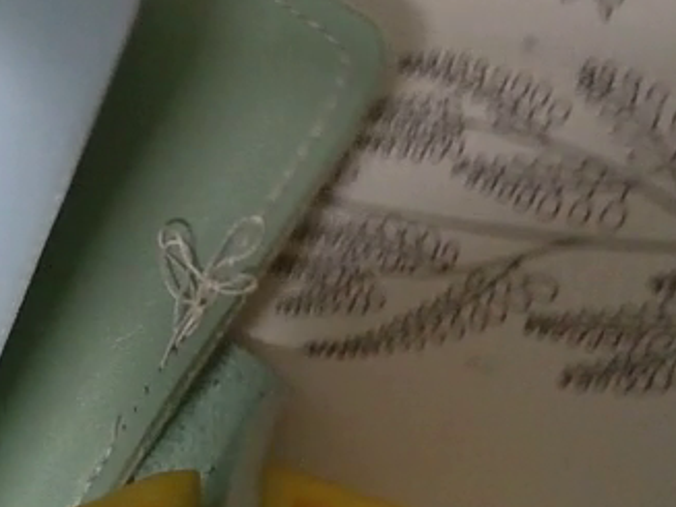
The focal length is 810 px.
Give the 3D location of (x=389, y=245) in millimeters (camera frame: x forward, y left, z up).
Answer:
(94, -6, 1)

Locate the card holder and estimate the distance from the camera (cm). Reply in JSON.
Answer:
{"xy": [230, 179], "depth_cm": 9.2}

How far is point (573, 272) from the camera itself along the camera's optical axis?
9.1cm

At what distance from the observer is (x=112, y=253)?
9.7 centimetres

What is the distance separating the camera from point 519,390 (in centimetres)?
9.4

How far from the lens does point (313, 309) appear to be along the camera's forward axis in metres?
0.10

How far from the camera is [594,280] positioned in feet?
0.30

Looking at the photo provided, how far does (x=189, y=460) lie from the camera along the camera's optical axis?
0.10 metres

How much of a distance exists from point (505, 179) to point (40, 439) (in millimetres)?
66

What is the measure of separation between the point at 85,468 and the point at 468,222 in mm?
57

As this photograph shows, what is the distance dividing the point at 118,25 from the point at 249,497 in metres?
0.05

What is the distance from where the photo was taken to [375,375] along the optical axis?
0.318 feet

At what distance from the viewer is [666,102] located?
8.6 centimetres

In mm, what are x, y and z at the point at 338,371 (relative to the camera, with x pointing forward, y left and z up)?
(98, 0, -14)
